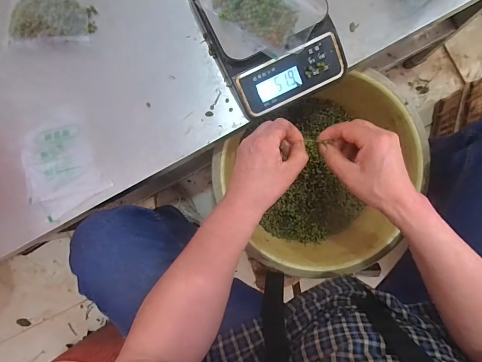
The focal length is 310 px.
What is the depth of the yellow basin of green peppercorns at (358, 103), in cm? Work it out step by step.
Endpoints: (215, 201), (406, 99)
Physical size ≈ 40.5 cm
Size in pixels = √((406 − 215)² + (201 − 99)²) = 217 px
Distance from the camera = focal length × physical size / size in pixels = 310 × 40.5 / 217 = 57.9 cm
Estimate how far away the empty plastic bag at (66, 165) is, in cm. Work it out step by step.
Endpoints: (38, 127), (78, 205)
Physical size ≈ 13.0 cm
Size in pixels = √((78 − 38)² + (205 − 127)²) = 88 px
Distance from the camera = focal length × physical size / size in pixels = 310 × 13.0 / 88 = 45.8 cm
